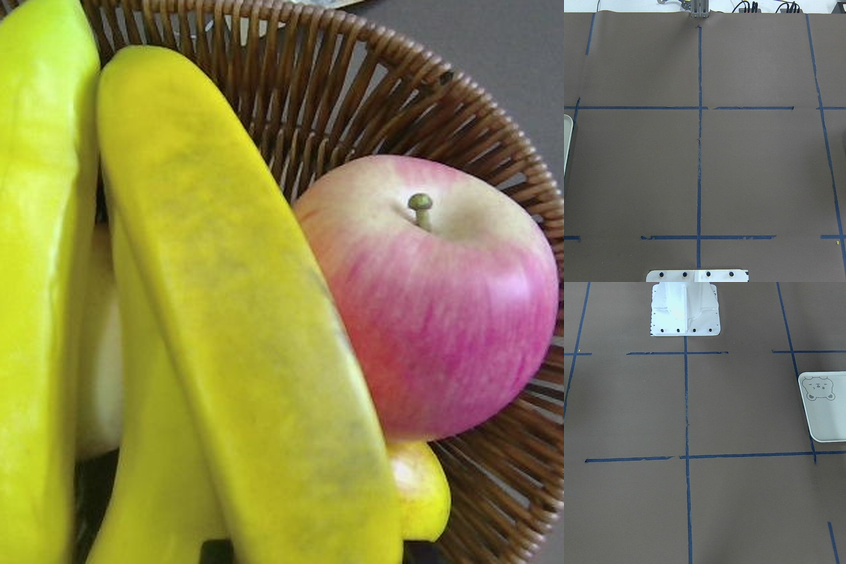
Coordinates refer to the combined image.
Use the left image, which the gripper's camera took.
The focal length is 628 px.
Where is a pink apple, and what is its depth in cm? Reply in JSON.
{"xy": [427, 301], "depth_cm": 15.3}
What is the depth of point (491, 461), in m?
0.21
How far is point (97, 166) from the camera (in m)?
0.17
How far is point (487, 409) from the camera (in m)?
0.17
